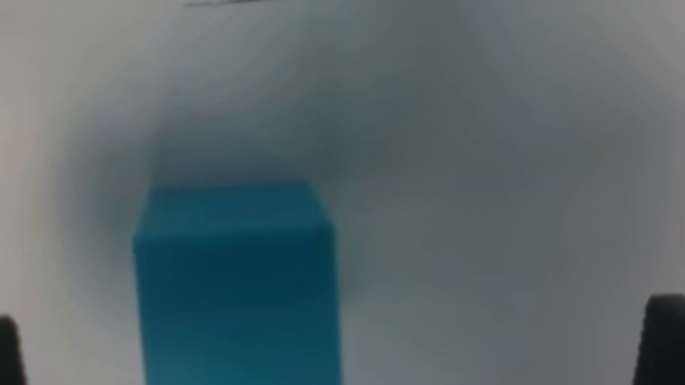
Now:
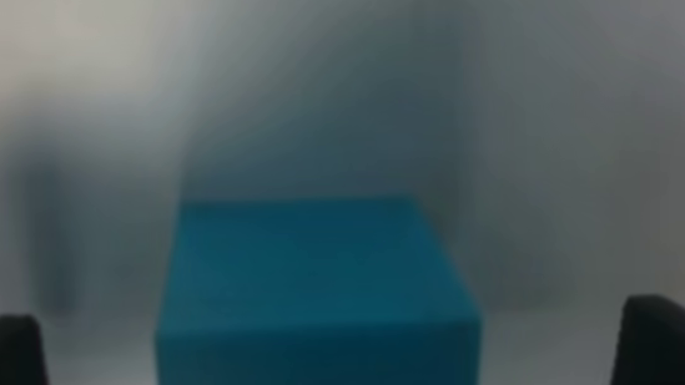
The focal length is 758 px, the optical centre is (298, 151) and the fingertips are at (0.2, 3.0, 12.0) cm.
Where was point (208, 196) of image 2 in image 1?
[170, 187]
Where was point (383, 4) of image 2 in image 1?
[280, 53]
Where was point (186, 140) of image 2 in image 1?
[152, 147]
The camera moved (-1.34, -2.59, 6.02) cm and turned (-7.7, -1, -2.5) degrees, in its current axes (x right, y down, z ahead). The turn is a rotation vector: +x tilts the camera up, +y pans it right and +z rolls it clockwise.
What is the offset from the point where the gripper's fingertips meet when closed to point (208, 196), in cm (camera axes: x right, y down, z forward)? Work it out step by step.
Match in image 1: (170, 187)
Lens distortion: small
With the camera's turn undone = (170, 187) rotated by (7.7, 1, 2.5) degrees = (184, 80)
Disparity in y = 80 - 196 = -116 px
Pixels from centre = 80 - 151 = -71 px
Depth = (focal length * move down - pixels from centre * move ahead) / disparity = (758 * (-2.59) - (-71) * 6.02) / (-116) = (-1963.22 - (-427.42)) / (-116) = -1535.8 / (-116) = 13.2 cm
Right of the camera = (x - centre x) * depth / focal length = (208 - 298) * 13.2 / 758 = -1.6 cm
Down from the camera = (y - centre y) * depth / focal length = (196 - 151) * 13.2 / 758 = 0.8 cm
Offset = (right, down, depth) - fingertips = (-1.6, 0.8, 13.2) - (0.2, 3.0, 12.0) = (-1.8, -2.2, 1.2) cm
Between the fingers? no
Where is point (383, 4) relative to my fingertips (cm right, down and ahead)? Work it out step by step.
Match in image 1: (280, 53)
Lens distortion: small
With the camera's turn undone = (280, 53) rotated by (7.7, 1, 2.5) degrees = (300, -53)
Disparity in x = 300 - 383 = -83 px
Pixels from centre = 300 - 298 = 2 px
Depth = (focal length * move right - pixels from centre * move ahead) / disparity = (758 * (-1.34) - 2 * 6.02) / (-83) = (-1015.72 - 12.04) / (-83) = -1027.76 / (-83) = 12.4 cm
Right of the camera = (x - centre x) * depth / focal length = (383 - 298) * 12.4 / 758 = 1.4 cm
Down from the camera = (y - centre y) * depth / focal length = (4 - 151) * 12.4 / 758 = -2.4 cm
Offset = (right, down, depth) - fingertips = (1.4, -2.4, 12.4) - (0.2, 3.0, 12.0) = (1.2, -5.4, 0.4) cm
Between the fingers? no
